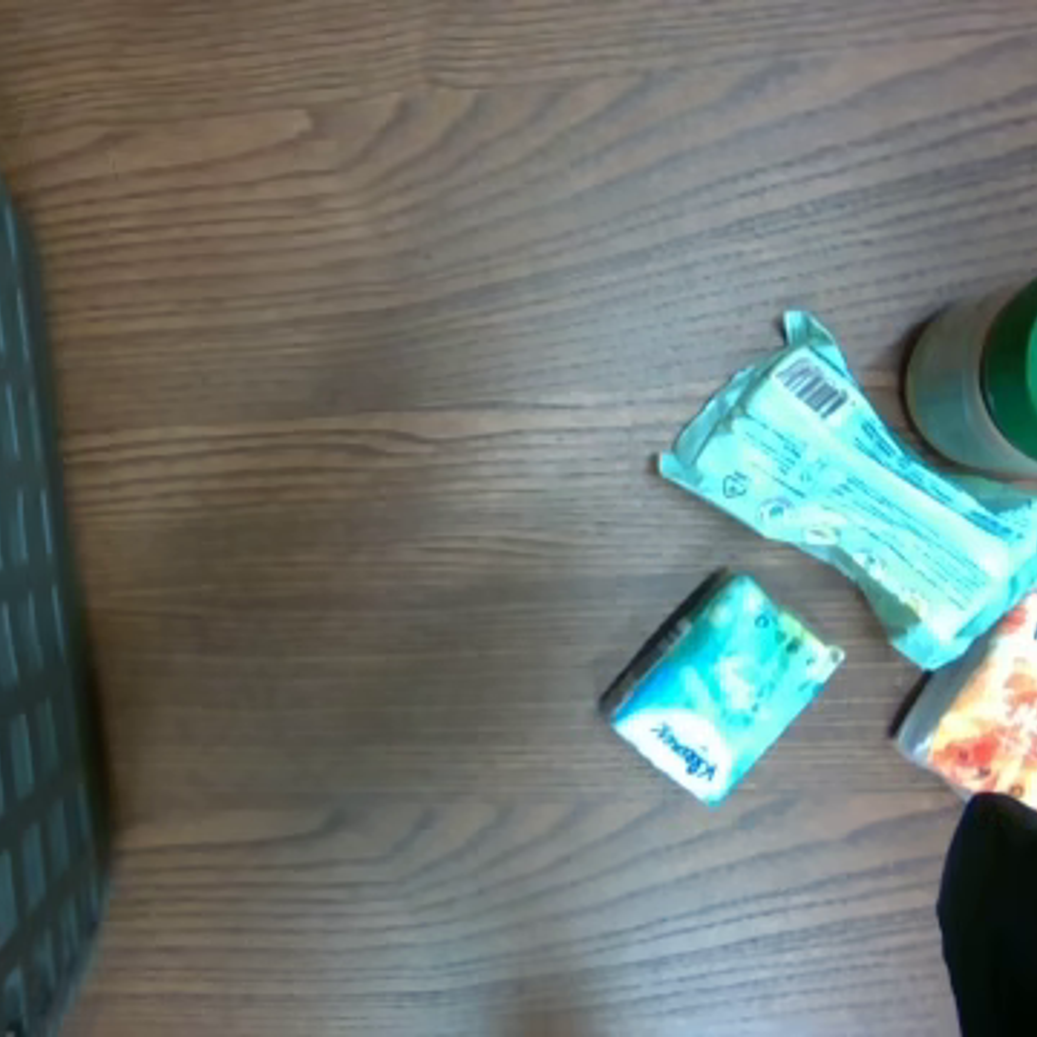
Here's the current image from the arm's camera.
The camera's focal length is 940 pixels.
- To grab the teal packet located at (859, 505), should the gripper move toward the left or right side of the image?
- Right.
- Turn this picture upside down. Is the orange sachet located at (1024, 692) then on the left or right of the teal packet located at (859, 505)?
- Left.
